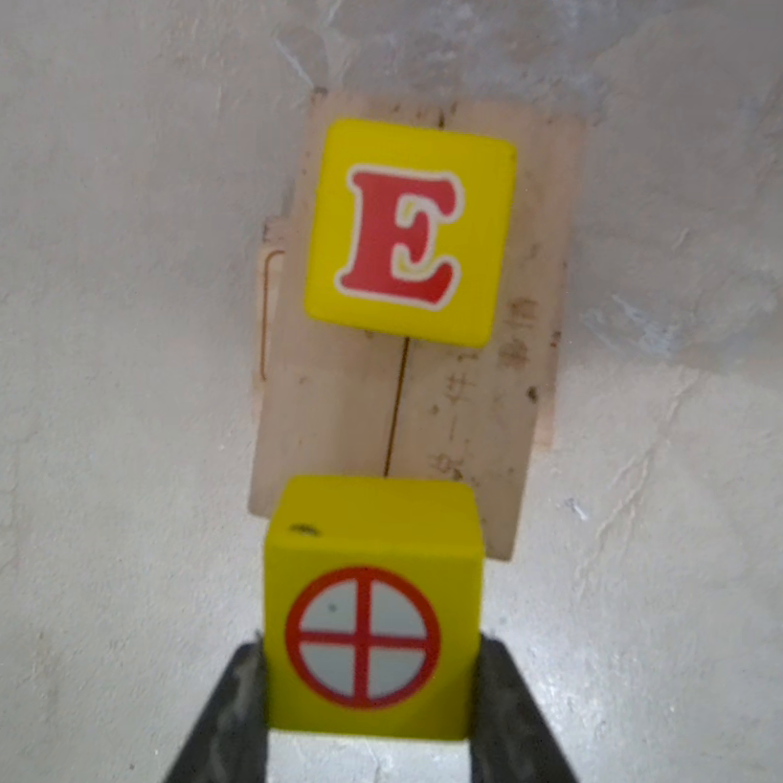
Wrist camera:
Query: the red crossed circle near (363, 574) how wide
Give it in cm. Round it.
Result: ~2cm
